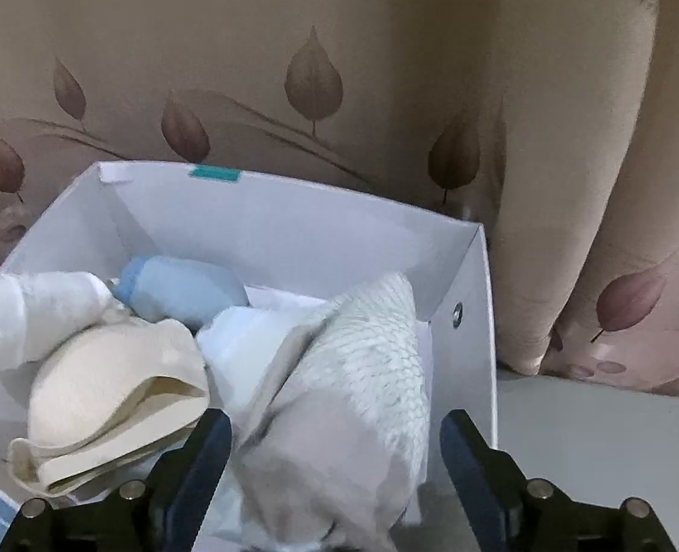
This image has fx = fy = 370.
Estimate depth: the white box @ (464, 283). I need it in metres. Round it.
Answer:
It's about 0.24 m away.
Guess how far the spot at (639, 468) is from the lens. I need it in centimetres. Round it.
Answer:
27 cm or so.
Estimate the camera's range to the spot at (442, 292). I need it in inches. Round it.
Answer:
Somewhere near 11 in.
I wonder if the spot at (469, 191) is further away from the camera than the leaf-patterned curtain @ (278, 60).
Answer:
Yes
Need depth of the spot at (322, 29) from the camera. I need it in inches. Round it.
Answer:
Around 10 in.
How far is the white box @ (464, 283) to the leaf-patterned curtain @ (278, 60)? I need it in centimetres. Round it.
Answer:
Approximately 24 cm.
